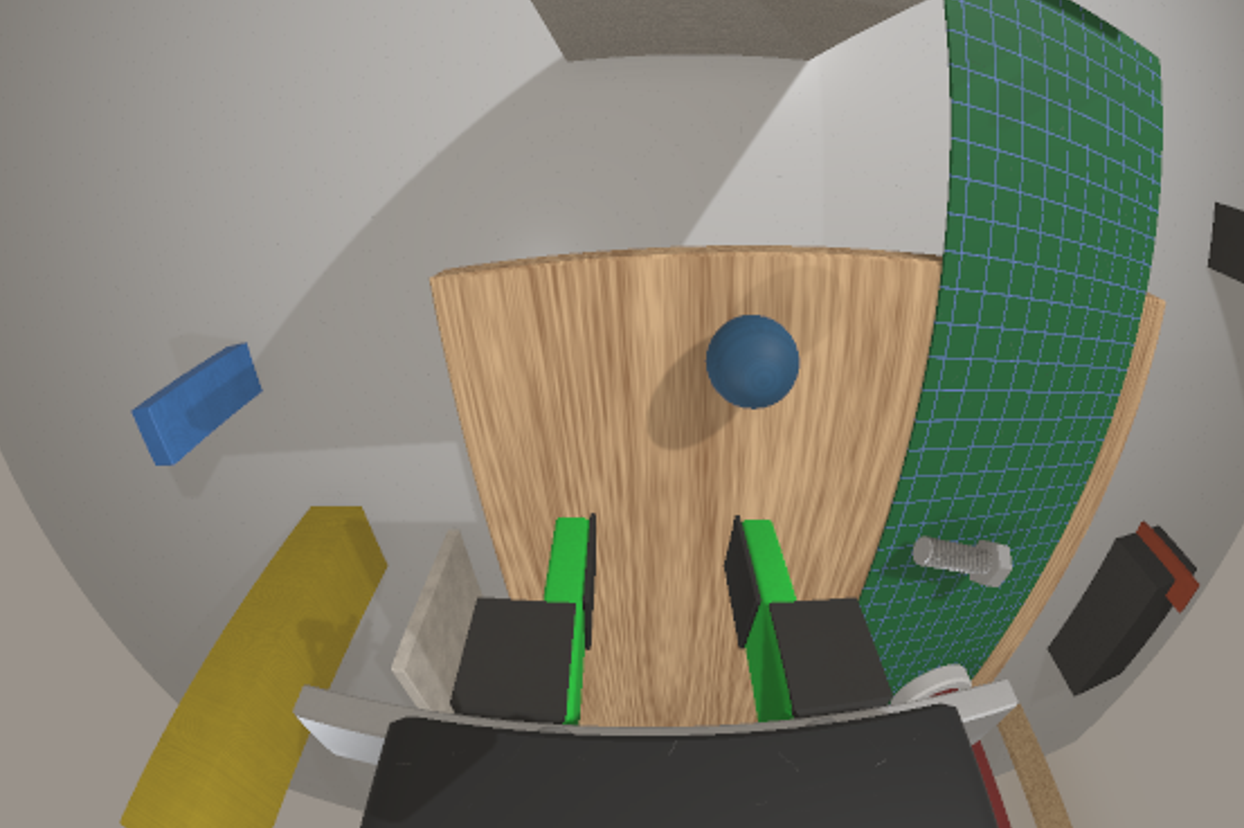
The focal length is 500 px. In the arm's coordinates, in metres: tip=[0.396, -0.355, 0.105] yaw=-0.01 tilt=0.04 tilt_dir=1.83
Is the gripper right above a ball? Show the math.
Ball: at (752, 361)
Where the gripper would land: (645, 329)
Gap right in the image ~ 0.042 m
Gap up in the image ~ 0.000 m
Image right, in the arm's axes = (cos(yaw), sin(yaw)) = (cos(-0.01), sin(-0.01)) = (1.000, -0.010)
Image up, in the arm's axes = (-sin(yaw), cos(yaw)) = (0.010, 1.000)
Move = gap right * image right + gap up * image up = 0.042 * (1.000, -0.010) + 0.000 * (0.010, 1.000) = (0.042, 0.000) m
Goal = tip + move = (0.396, -0.355) + (0.042, 0.000) = (0.438, -0.355) m
Length of the move = sqrt(0.042**2 + 0.000**2) = 0.042 m
Lined up (within 0.02 m)? 0.042 >= 0.02, so no
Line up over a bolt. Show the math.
Bolt: at (966, 559)
Where the gripper would land: (645, 329)
Gap right in the image ~ 0.227 m
Gap up in the image ~ -0.134 m
Image right, in the arm's axes = (cos(yaw), sin(yaw)) = (cos(-0.01), sin(-0.01)) = (1.000, -0.010)
Image up, in the arm's axes = (-sin(yaw), cos(yaw)) = (0.010, 1.000)
Move = gap right * image right + gap up * image up = 0.227 * (1.000, -0.010) + (-0.134) * (0.010, 1.000) = (0.226, -0.136) m
Goal = tip + move = (0.396, -0.355) + (0.226, -0.136) = (0.622, -0.491) m
Length of the move = sqrt(0.226**2 + (-0.136)**2) = 0.264 m
Lined up to begin with (within 0.02 m)? 0.264 >= 0.02, so no
